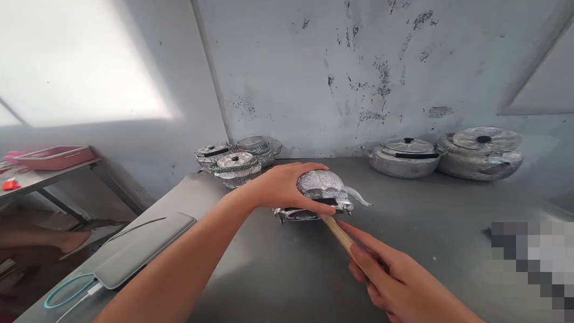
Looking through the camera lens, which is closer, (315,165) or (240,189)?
(240,189)

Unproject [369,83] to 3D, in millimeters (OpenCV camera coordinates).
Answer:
(239, -300, 500)

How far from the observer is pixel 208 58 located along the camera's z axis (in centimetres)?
46.4

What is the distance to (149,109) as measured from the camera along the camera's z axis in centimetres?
60.9

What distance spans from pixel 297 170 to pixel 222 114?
48.8 centimetres

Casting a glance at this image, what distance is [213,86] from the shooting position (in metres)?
0.508

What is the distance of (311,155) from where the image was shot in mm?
692

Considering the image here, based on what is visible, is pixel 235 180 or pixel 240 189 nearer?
pixel 240 189

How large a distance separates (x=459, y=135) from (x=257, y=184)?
55.9cm

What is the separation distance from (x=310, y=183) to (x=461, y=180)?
0.423m

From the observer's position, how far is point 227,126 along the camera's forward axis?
64.3 cm

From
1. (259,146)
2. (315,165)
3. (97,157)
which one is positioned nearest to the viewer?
(315,165)

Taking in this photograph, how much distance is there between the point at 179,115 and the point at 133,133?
0.341 metres

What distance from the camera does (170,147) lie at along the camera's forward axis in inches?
29.93

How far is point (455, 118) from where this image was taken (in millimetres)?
555

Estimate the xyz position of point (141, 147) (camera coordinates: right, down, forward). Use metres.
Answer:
(-0.761, -0.094, 0.790)

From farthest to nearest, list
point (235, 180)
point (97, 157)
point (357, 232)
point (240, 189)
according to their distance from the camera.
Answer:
point (97, 157)
point (235, 180)
point (357, 232)
point (240, 189)

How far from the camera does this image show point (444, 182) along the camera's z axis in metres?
0.460

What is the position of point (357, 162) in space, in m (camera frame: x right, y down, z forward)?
(0.279, 0.002, 0.703)

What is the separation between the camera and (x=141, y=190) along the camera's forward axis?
1.119 meters

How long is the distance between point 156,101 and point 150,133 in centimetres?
23.7

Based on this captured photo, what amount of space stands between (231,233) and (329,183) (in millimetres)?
182
